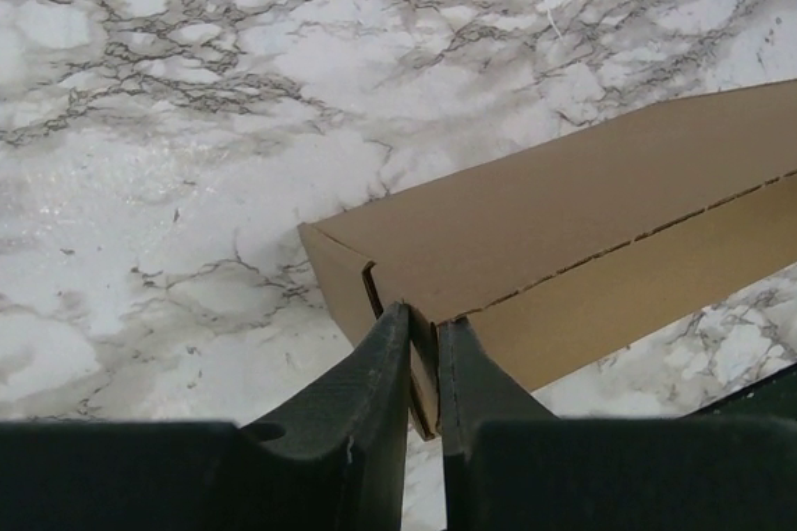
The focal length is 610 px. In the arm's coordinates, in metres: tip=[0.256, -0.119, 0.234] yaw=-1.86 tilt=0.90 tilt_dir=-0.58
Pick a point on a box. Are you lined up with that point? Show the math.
Box: at (583, 239)
Where the gripper would land, going straight down: (311, 263)
Offset right in the picture ≈ 0.042 m
Offset up in the picture ≈ 0.019 m
Picture right, in the arm's axes = (cos(yaw), sin(yaw)) = (cos(-1.86), sin(-1.86)) = (-0.285, -0.958)
Picture up, in the arm's axes = (-sin(yaw), cos(yaw)) = (0.958, -0.285)
Move = offset right × picture right + offset up × picture up = 0.042 × (-0.285, -0.958) + 0.019 × (0.958, -0.285) = (0.006, -0.046) m
Goal = tip + move = (0.256, -0.119) + (0.006, -0.046) = (0.262, -0.165) m
Distance to move = √(0.006² + (-0.046)²) = 0.046 m
Lined up (within 0.02 m)? 0.046 ≥ 0.02, so no
